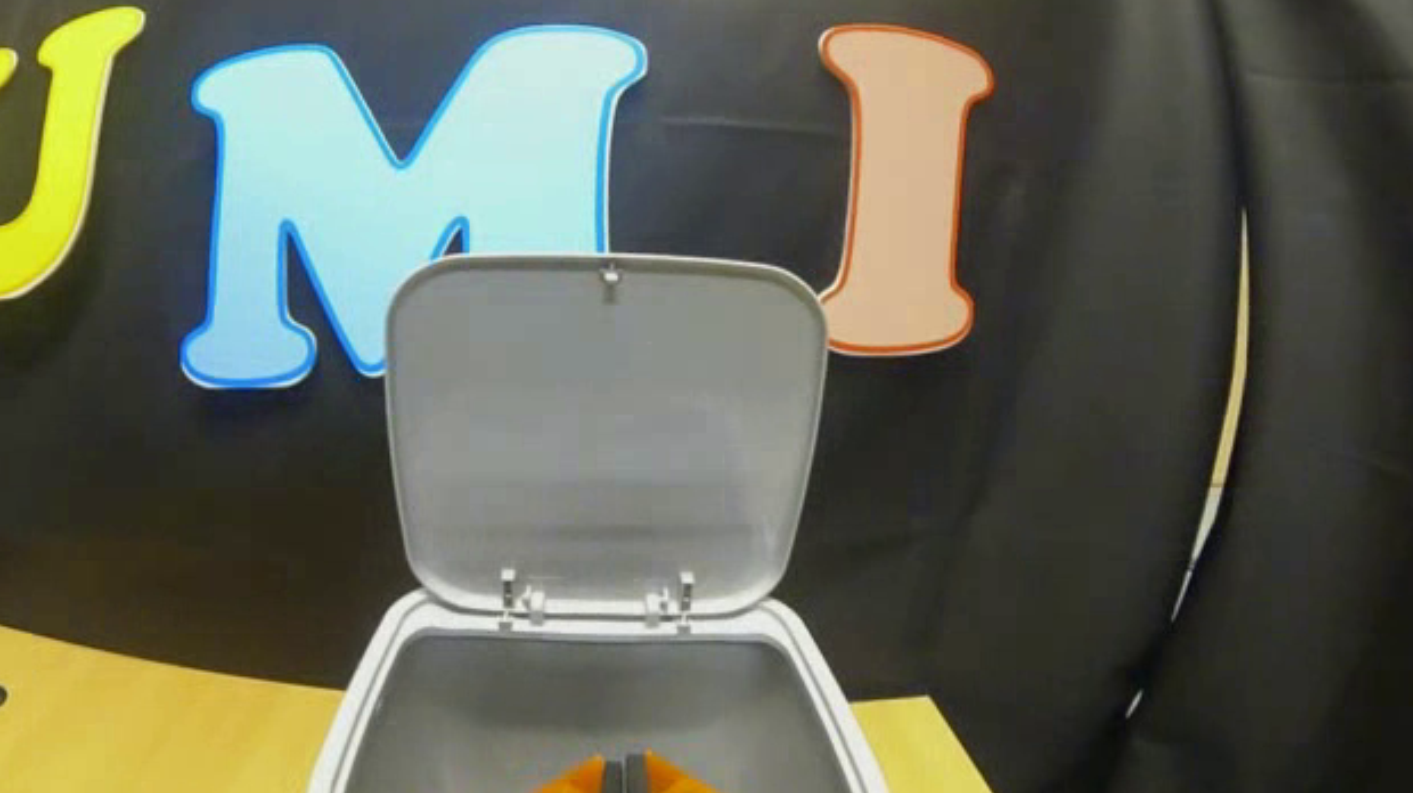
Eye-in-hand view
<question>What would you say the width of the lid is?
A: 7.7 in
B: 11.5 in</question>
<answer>A</answer>
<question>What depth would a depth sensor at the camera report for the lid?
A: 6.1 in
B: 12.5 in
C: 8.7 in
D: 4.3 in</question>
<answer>B</answer>
